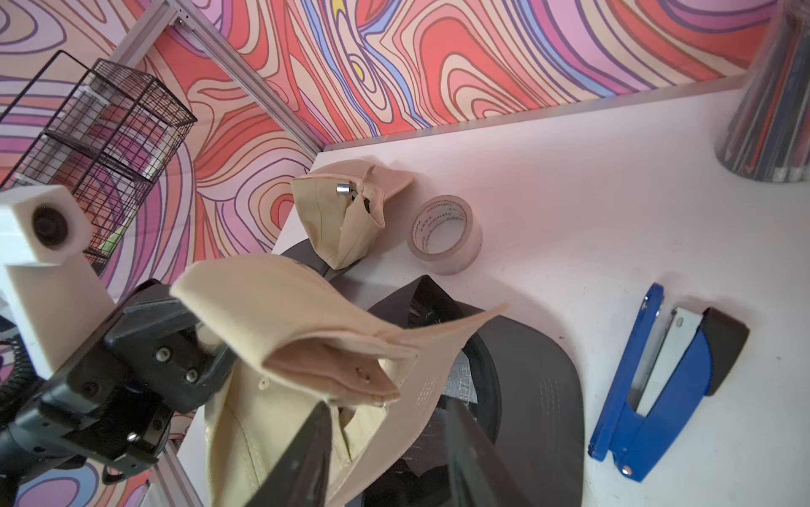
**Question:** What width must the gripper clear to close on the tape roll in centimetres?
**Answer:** Approximately 10.6 cm

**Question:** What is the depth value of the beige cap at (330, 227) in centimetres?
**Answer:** Approximately 52.3 cm

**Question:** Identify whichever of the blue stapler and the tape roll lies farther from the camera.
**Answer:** The tape roll

